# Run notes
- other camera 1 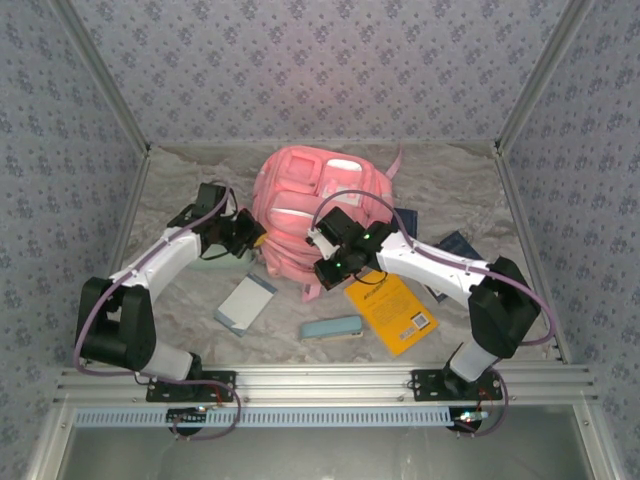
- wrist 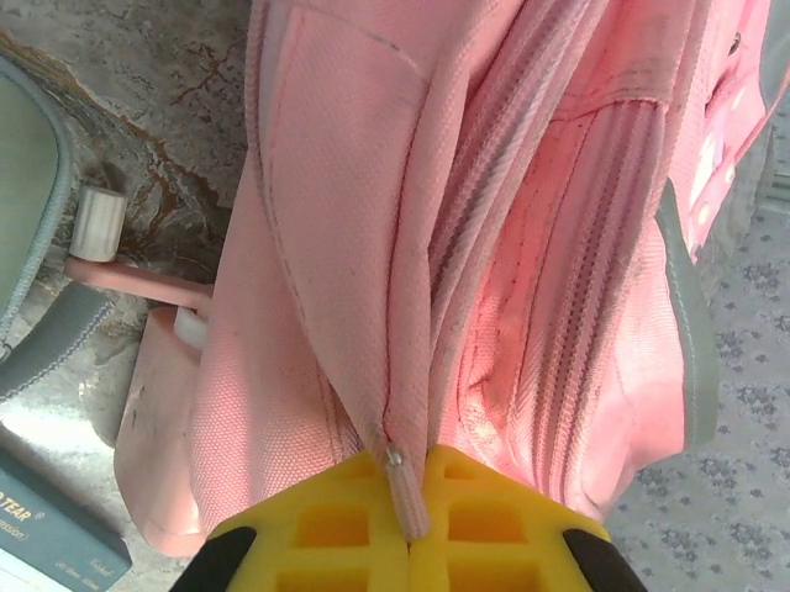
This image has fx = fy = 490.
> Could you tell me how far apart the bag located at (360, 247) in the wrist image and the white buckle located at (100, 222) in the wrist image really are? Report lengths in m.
0.095 m
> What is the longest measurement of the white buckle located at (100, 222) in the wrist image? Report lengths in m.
0.021 m
